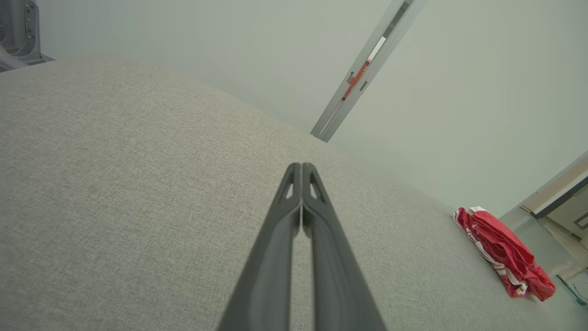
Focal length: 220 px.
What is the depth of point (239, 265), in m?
0.20
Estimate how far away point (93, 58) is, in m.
0.36
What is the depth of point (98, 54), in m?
0.38
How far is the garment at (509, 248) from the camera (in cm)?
41.6
